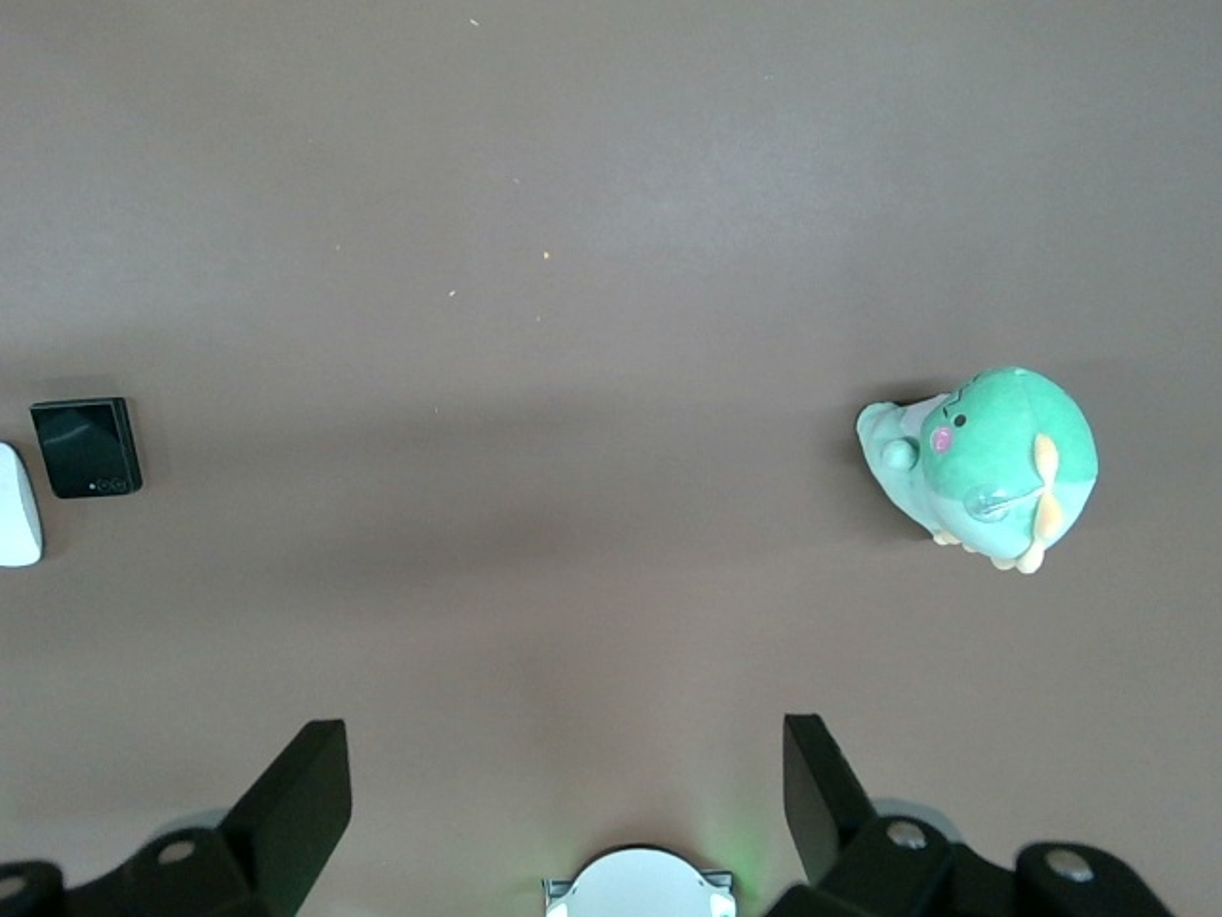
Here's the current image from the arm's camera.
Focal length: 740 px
Question: Right or left? Which way must the mouse be moved for it to appear horizontally centred in the photo?
Answer: Right.

Question: width of the black phone less than 0.06 m? Answer yes or no.
Answer: No.

Question: Which way must the black phone move to be centred horizontally in the photo, right or left?
Answer: Right.

